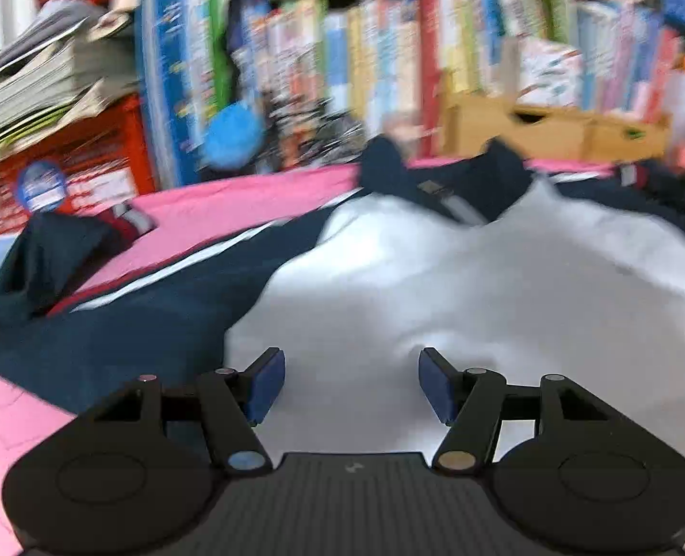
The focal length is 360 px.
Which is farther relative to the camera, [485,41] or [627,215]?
[485,41]

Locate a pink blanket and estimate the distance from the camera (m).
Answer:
[240,199], 0.356 m

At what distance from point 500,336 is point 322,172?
11.32 inches

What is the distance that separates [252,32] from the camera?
32.6cm

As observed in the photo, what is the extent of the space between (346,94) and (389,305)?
0.315 m

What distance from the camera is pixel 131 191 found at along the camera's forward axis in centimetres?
36.3

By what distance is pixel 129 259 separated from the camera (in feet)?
0.929

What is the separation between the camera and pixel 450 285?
0.727ft

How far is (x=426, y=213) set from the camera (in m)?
0.293

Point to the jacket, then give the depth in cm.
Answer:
(450, 285), 22.1 cm

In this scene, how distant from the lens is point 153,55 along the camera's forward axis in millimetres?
291

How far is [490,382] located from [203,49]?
403 millimetres

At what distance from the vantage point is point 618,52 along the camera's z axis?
1.161ft

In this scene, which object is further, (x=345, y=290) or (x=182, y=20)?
(x=182, y=20)

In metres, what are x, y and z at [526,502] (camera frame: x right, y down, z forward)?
(0.031, 0.038, 0.046)

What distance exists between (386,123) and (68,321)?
401mm

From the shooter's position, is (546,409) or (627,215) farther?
(627,215)

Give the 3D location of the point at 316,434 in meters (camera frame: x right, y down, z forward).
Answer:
(-0.011, 0.067, 0.144)

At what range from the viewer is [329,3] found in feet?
1.095
